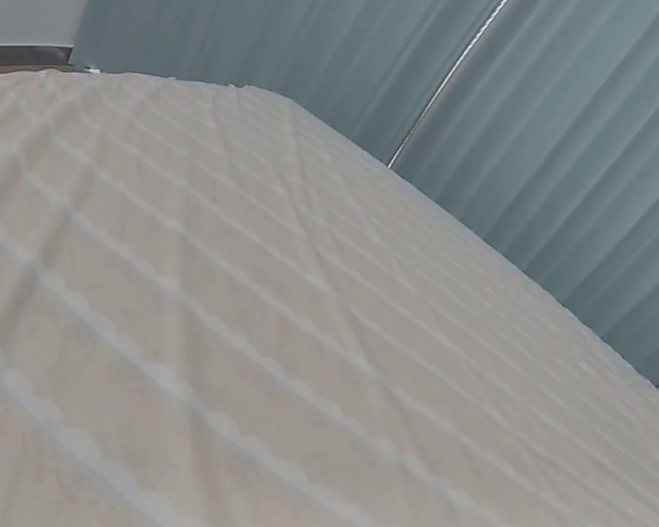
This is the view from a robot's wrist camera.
[request] From where this photo was taken, how far away is the point at <484, 65>? Give it in cm. Roughly is fine. Digits only.
[reply] 128
[request] From where this photo was taken, how far away is the point at <495, 522>? Give it in cm. Roughly is fine. Digits only.
[reply] 30
[request] From where this photo was taken, how far away is the point at <154, 390>? Give it in cm. Roughly is fine. Digits only.
[reply] 27
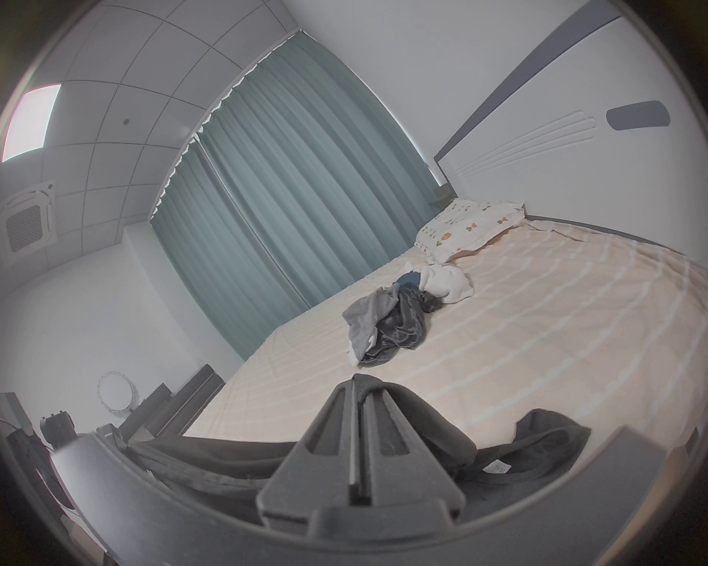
[request] From where this photo was taken, how far away is the point at <197, 313>? Give it in cm. Roughly is fine. Digits only.
[reply] 232
[request] From where this photo was taken, how far away is the point at <403, 321>? Give it in cm. Roughly is fine. Digits only.
[reply] 50
[request] From where this photo was taken, how far away is the point at <369, 223>? Give it in cm. Roughly is fine. Digits only.
[reply] 166
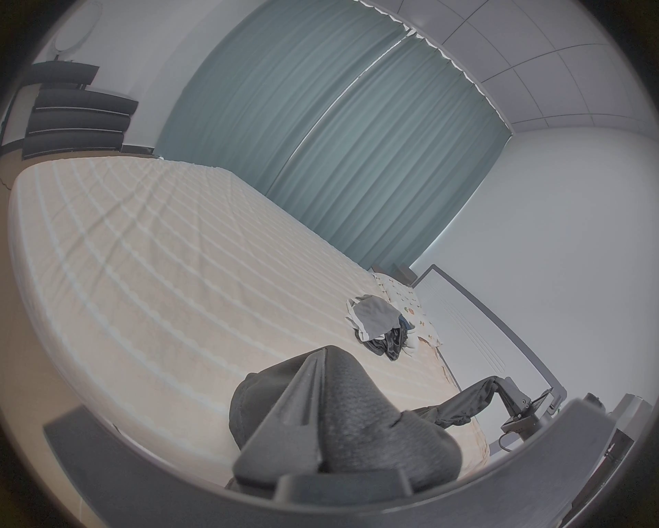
[request] From where this photo was taken, how far away is the point at <250, 316>? Give it in cm. Roughly is fine. Digits only.
[reply] 39
[request] From where this photo was taken, how far away is the point at <344, 267>? Give it in cm. Roughly is fine. Digits only.
[reply] 120
[request] From where this photo was taken, how far away is the point at <279, 226>? Give it in cm. Roughly is fine. Digits only.
[reply] 102
